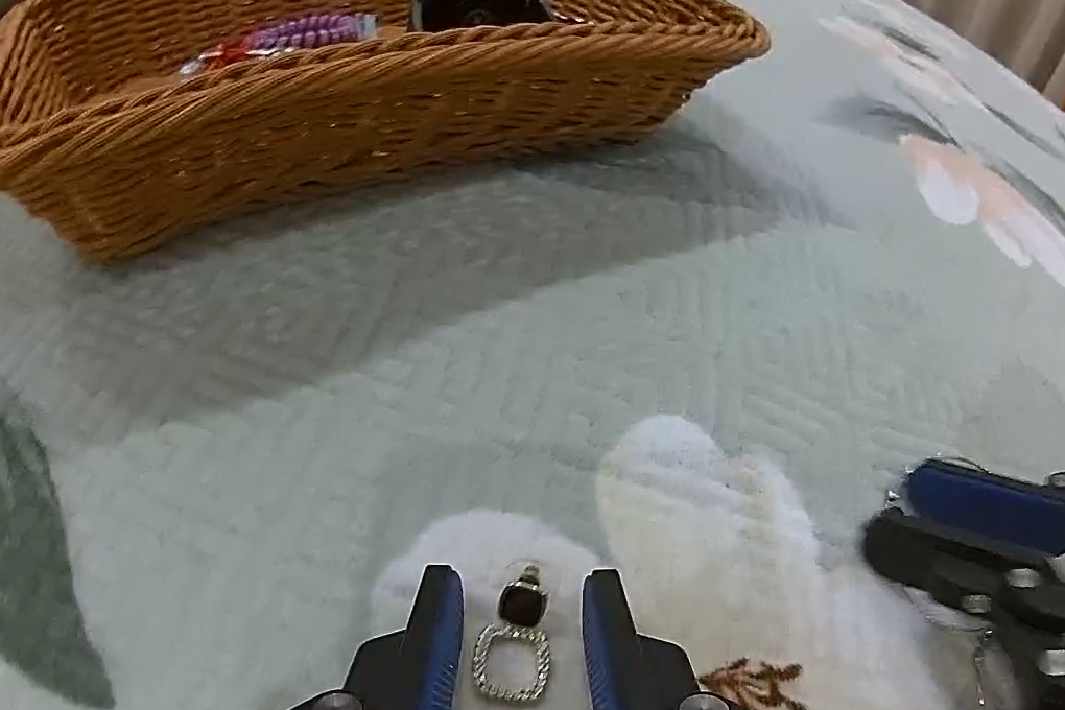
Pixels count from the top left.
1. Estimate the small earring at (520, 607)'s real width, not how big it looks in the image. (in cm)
roughly 1.3 cm
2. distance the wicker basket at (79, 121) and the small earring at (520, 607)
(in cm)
roughly 14.7 cm
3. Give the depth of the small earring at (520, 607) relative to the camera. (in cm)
roughly 12.5 cm
